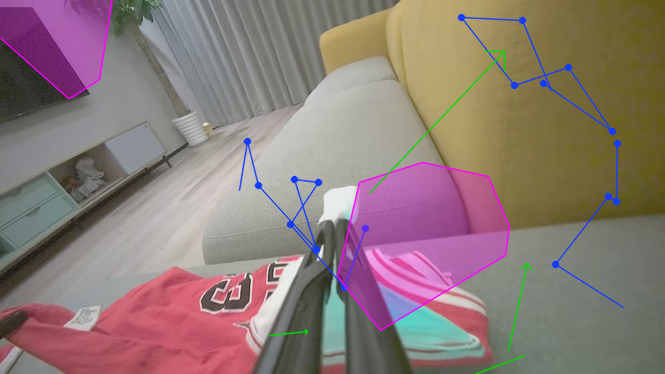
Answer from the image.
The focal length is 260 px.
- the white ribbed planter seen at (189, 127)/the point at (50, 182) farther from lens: the white ribbed planter seen at (189, 127)
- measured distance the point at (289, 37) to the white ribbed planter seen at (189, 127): 1.70m
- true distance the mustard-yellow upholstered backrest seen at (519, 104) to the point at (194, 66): 4.35m
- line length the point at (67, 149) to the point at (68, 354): 2.87m
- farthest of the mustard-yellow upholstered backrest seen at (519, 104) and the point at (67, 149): the point at (67, 149)
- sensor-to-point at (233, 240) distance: 0.53m
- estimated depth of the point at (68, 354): 0.22m
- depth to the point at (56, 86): 2.02m
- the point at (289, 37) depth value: 3.20m
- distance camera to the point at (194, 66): 3.55m
